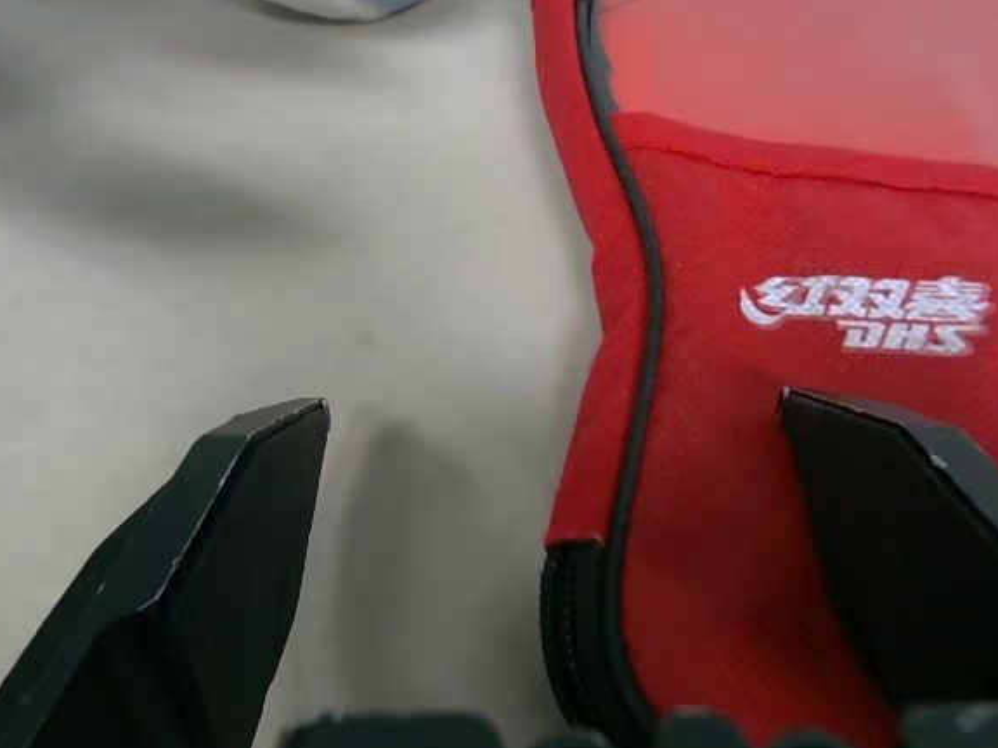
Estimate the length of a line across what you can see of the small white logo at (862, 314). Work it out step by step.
Real size ≈ 4.0 cm
Endpoints: (740, 313), (988, 316)
Apparent size = √((988 − 740)² + (316 − 313)²) = 248 px
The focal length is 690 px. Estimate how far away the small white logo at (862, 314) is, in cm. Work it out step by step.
Depth = focal length × real size ÷ apparent size = 690 × 4.0 ÷ 248 = 11.1 cm
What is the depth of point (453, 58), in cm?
17.0
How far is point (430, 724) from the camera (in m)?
0.05
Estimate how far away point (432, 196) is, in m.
0.14
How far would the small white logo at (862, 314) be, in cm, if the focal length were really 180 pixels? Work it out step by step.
Depth = focal length × real size ÷ apparent size = 180 × 4.0 ÷ 248 = 2.9 cm
